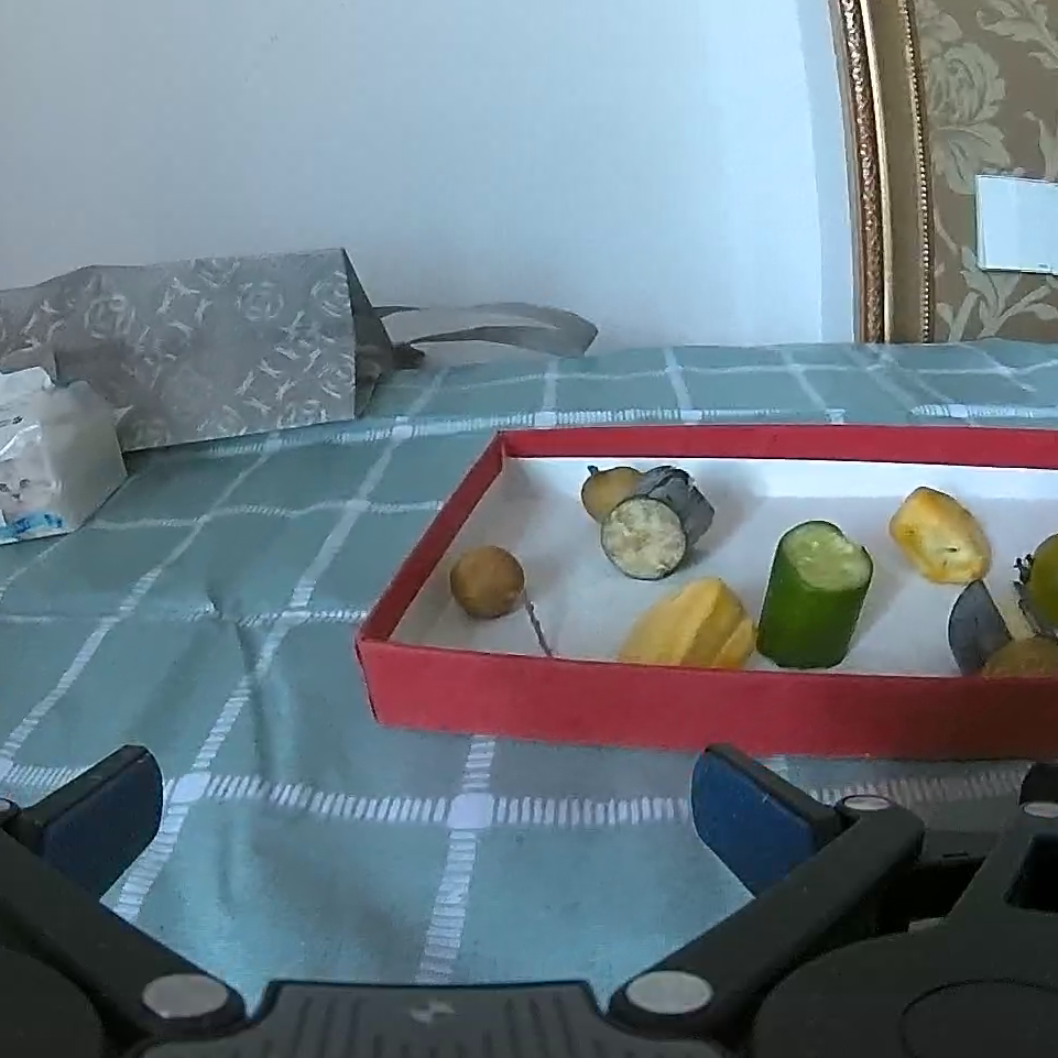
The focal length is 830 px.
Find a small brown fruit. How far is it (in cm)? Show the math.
Position in the image: (488, 580)
Edges: (448, 582), (524, 582)
Size in pixels = 524 − 448 = 76 px
Physical size ≈ 2.8 cm
Depth = focal length × physical size ÷ size in pixels = 830 × 2.8 ÷ 76 = 30.6 cm
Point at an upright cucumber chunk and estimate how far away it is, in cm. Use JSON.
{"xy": [813, 595], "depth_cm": 23.8}
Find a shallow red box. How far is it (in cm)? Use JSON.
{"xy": [824, 699], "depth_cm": 20.4}
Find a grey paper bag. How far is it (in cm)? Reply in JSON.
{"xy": [185, 352], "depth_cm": 53.4}
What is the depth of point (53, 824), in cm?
9.8
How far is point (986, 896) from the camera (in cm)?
6.4
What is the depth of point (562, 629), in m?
0.30
